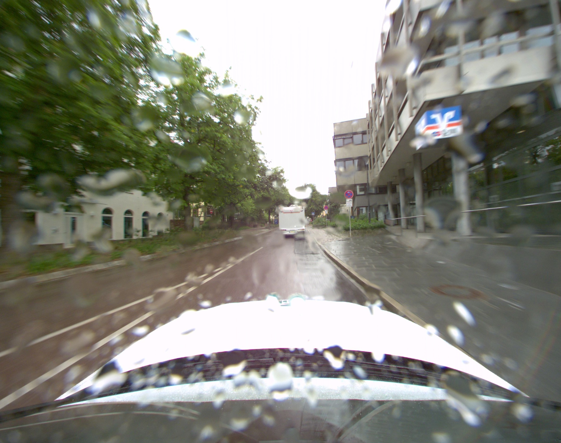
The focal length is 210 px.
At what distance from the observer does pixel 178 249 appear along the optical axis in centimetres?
1104

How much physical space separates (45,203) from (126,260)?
13.7 feet

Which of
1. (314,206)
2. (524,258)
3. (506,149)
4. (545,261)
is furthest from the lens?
(314,206)

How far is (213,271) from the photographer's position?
20.3 feet

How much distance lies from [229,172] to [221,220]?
29.9m

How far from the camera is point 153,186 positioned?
31.3 feet

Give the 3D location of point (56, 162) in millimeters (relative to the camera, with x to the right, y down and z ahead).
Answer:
(-7693, -1916, 7091)

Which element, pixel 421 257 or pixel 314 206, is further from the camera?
pixel 314 206

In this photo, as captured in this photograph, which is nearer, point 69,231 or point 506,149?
point 506,149

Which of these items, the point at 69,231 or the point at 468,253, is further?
the point at 69,231

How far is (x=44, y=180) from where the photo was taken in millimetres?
7340

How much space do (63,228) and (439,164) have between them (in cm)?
2623

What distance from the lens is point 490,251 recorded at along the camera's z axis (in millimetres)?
5037

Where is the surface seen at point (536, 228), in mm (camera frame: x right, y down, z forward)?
(8948, 283, 7442)

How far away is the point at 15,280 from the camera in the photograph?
18.0 ft

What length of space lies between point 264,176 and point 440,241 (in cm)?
1949

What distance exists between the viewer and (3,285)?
5.30m

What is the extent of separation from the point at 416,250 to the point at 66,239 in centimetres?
1965

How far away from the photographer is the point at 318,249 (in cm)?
1030

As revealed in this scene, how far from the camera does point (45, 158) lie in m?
6.76

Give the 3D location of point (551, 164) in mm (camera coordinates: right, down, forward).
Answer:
(9849, -2033, 7732)

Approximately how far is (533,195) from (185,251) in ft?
48.2

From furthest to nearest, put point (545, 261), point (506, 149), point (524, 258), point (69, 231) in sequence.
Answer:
point (69, 231) > point (506, 149) > point (524, 258) > point (545, 261)
